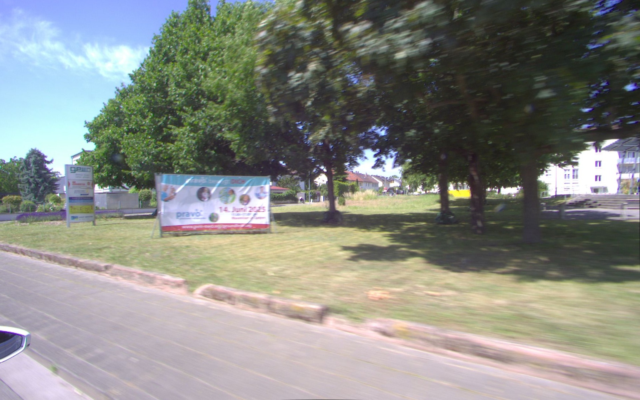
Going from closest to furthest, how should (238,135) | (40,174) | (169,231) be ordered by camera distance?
1. (169,231)
2. (238,135)
3. (40,174)

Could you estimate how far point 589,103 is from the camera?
15.8 feet

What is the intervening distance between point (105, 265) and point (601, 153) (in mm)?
9536

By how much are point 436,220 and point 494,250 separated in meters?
10.1

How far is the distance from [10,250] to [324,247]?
9306 millimetres

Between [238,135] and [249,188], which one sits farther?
[238,135]

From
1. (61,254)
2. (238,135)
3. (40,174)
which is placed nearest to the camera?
(61,254)

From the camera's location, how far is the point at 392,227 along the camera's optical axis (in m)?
14.6

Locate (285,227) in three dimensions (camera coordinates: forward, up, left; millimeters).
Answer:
(13542, -855, 1425)

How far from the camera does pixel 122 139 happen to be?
18510 mm

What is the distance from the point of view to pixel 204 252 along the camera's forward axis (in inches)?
293

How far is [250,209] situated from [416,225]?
331 inches

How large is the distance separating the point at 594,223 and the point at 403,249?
403 inches

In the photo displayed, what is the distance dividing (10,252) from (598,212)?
1027 inches

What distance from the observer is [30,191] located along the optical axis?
224 ft

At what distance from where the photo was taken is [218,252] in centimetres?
738

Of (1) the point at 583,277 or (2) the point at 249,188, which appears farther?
(2) the point at 249,188

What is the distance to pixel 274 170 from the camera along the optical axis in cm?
1871

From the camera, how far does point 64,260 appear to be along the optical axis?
24.2ft

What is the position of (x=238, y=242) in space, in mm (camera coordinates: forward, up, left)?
(9222, -976, 2294)

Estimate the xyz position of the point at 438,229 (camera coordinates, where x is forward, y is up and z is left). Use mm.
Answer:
(13307, -933, -4785)

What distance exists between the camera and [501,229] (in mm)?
12636
